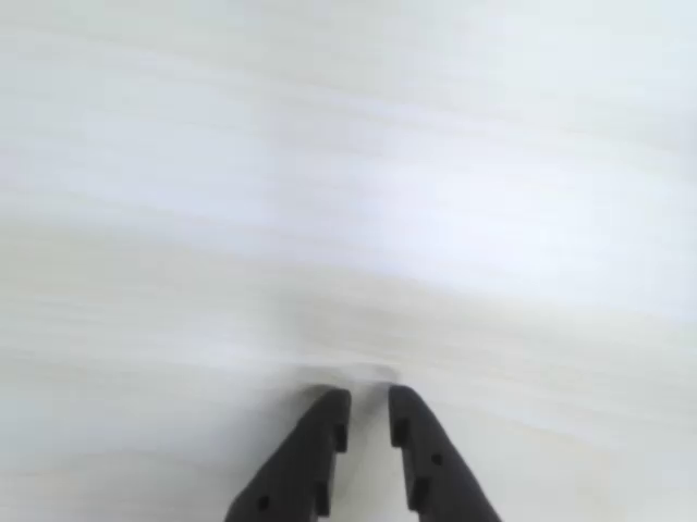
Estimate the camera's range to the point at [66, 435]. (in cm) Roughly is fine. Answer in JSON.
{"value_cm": 11}

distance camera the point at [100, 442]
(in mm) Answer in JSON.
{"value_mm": 113}

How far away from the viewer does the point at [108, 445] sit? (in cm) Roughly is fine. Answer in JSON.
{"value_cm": 11}

